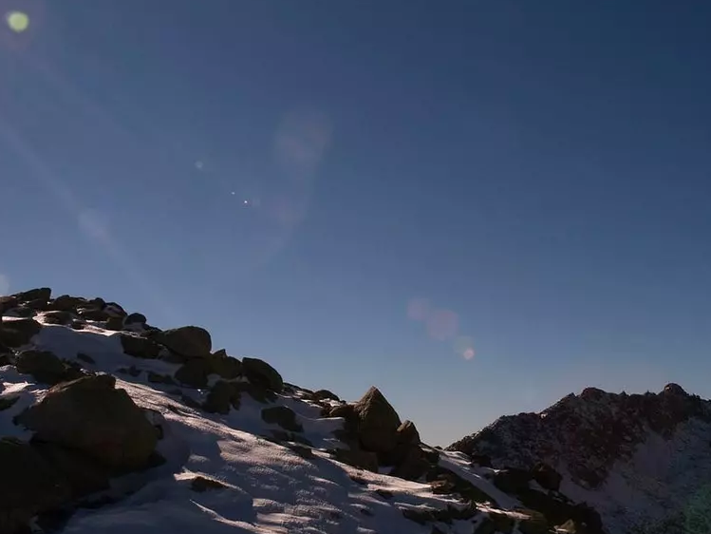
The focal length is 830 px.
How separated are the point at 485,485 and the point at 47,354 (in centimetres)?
1455

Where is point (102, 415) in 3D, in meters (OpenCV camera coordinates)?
(-5.85, 3.44, 18.92)

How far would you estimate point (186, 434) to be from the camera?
2129 cm

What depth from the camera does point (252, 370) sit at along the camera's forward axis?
28.2 metres

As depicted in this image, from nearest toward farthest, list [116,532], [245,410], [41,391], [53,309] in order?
[116,532] < [41,391] < [245,410] < [53,309]

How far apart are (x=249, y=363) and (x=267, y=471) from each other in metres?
8.16

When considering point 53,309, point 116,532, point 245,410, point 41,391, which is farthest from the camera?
point 53,309

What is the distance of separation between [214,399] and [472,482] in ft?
29.0

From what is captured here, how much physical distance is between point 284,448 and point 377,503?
10.3 ft

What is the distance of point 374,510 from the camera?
2023 centimetres

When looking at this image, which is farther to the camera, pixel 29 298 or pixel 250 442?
pixel 29 298

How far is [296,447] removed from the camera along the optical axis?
22676 mm

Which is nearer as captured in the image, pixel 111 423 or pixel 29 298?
pixel 111 423

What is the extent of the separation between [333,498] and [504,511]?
219 inches

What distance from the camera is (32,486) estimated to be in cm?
1664

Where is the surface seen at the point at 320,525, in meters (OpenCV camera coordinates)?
(-0.81, 5.82, 18.66)

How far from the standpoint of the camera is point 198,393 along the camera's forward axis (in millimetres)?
25005

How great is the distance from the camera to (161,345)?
2754cm

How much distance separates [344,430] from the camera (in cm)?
2552

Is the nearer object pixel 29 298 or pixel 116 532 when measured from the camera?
pixel 116 532

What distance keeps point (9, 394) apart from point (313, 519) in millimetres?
8314

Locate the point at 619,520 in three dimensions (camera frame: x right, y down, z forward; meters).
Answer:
(24.44, 23.58, 78.41)

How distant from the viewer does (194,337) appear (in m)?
27.3
